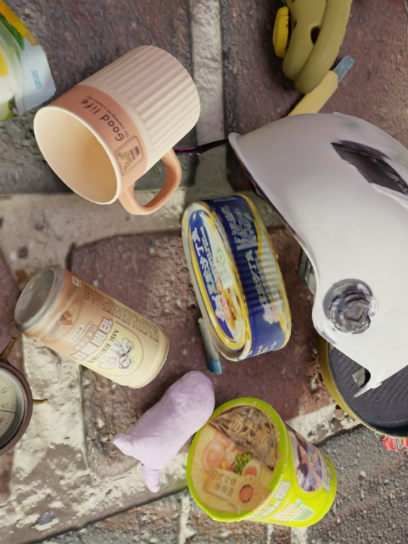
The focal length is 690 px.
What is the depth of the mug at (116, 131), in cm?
54.6
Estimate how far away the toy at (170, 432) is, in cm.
62.2
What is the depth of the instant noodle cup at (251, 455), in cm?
66.2
